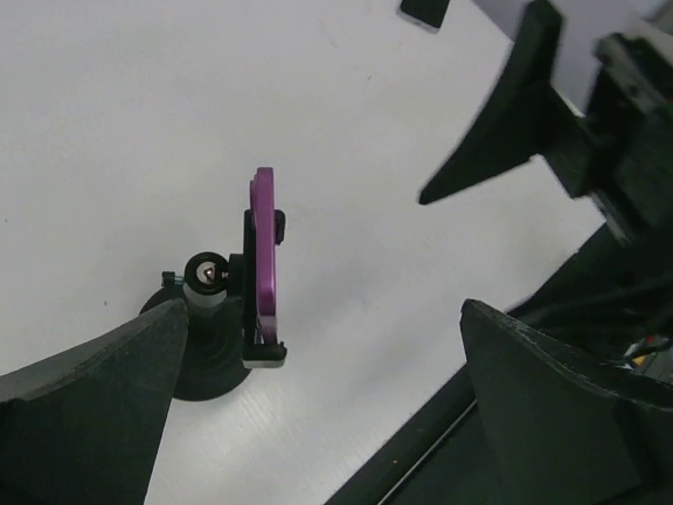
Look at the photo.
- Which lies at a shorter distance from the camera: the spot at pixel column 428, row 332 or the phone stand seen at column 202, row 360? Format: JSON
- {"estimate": "phone stand seen at column 202, row 360"}
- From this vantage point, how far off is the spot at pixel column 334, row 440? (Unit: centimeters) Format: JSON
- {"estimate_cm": 41.5}
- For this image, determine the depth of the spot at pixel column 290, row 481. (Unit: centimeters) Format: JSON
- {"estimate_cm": 39.1}
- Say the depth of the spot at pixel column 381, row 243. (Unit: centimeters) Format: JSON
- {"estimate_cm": 51.2}
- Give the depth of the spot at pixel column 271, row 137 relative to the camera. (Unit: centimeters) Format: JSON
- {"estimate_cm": 52.6}
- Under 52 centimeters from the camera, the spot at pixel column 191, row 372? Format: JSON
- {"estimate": true}
